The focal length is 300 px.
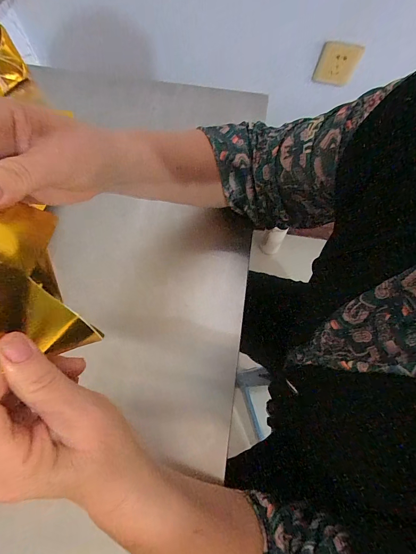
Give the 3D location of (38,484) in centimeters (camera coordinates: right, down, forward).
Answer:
(-8.5, 10.4, 15.0)

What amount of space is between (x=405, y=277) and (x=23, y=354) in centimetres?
25.4

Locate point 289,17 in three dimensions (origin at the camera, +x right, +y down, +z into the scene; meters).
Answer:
(0.163, -0.520, 0.602)

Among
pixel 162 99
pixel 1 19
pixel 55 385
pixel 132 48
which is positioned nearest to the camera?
pixel 55 385

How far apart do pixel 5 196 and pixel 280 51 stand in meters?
0.726

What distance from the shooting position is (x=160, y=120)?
518mm

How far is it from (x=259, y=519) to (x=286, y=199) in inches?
12.13

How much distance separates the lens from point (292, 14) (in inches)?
23.42

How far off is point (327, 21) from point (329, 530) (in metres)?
0.834

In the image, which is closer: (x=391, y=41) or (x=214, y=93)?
(x=214, y=93)

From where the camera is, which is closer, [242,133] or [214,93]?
[242,133]

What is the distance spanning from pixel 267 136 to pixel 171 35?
53.4 cm

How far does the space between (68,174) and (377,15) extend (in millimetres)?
758

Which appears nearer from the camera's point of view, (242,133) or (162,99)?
(242,133)

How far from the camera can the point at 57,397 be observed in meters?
0.160

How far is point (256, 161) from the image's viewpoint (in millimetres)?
337

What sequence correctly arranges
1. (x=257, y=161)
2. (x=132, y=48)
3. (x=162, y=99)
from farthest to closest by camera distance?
1. (x=132, y=48)
2. (x=162, y=99)
3. (x=257, y=161)

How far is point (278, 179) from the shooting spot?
323mm

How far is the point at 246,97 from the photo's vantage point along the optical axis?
53.1 cm

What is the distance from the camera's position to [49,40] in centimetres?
73.4

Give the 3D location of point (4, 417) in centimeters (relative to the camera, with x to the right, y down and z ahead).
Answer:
(-9.7, 6.7, 14.3)

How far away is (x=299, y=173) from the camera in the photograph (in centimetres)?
30.3

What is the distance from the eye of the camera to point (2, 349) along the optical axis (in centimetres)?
15.2
